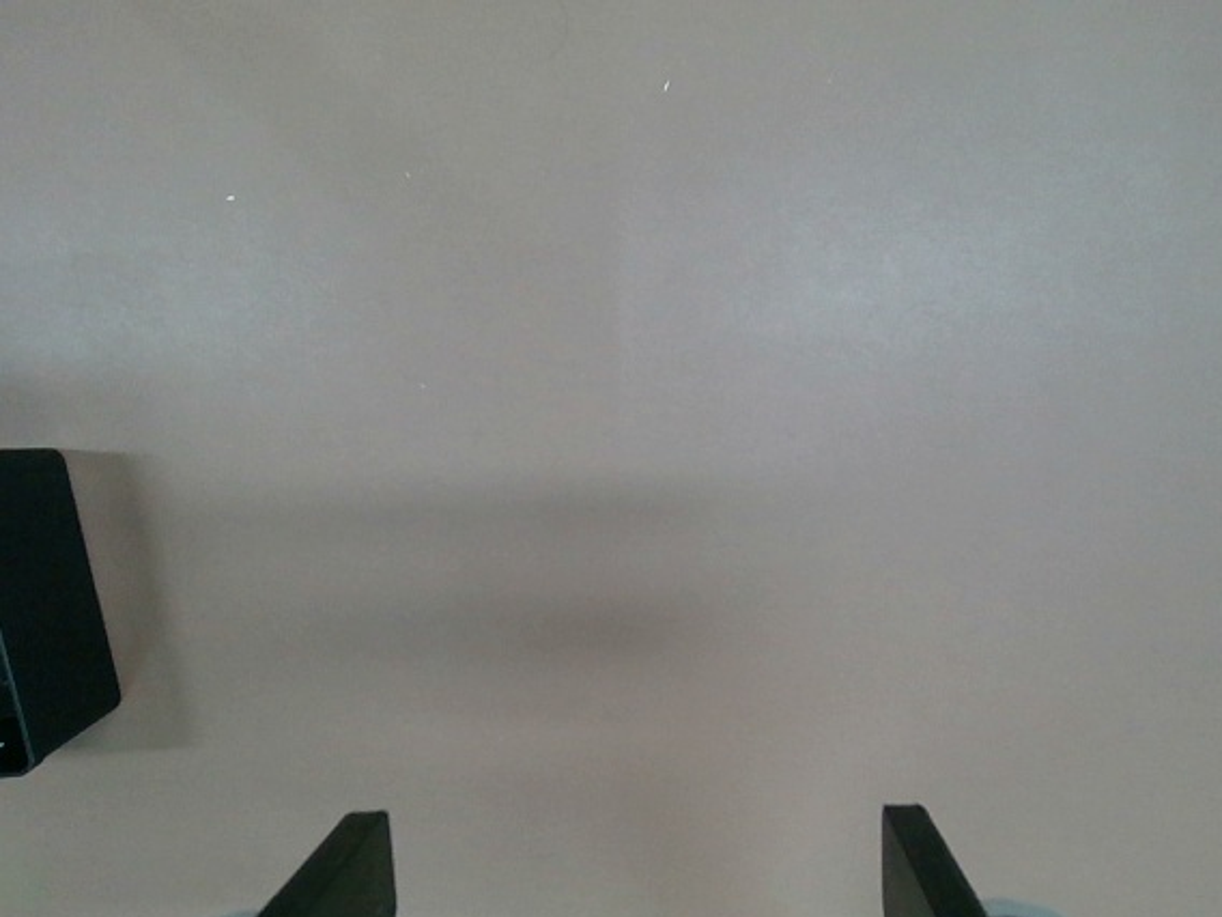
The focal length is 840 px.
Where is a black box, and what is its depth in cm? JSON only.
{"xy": [59, 687], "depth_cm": 62.6}
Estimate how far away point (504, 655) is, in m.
0.67
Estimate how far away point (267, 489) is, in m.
0.66
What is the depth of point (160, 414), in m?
0.65
